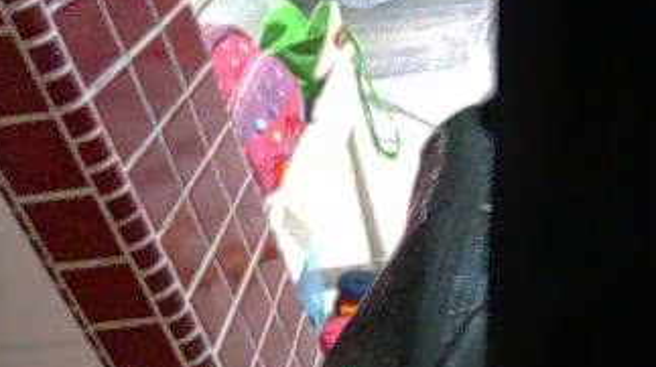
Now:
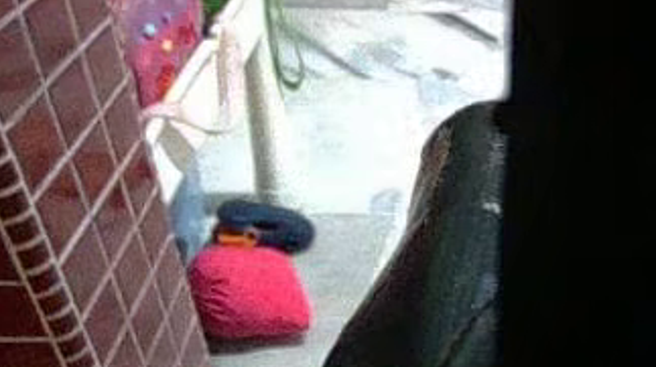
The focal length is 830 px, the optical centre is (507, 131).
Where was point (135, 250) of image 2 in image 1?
[275, 331]
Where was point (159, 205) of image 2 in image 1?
[290, 287]
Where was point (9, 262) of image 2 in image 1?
[174, 357]
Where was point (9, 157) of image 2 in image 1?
[164, 261]
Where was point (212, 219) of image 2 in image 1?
[332, 292]
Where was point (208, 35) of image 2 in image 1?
[310, 120]
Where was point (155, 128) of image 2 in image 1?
[277, 214]
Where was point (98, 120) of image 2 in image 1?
[231, 216]
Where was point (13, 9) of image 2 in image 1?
[153, 129]
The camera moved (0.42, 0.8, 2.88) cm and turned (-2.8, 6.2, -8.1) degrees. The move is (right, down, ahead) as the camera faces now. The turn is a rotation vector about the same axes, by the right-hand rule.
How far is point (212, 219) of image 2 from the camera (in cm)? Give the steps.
Match in image 1: (332, 292)
Lens distortion: small
Without the rotation = (332, 292) rotated by (2.8, -6.2, 8.1) degrees = (219, 221)
Parallax in x = 219 - 212 = 7 px, too small to triangulate
Depth by eye ~ 120.6 cm
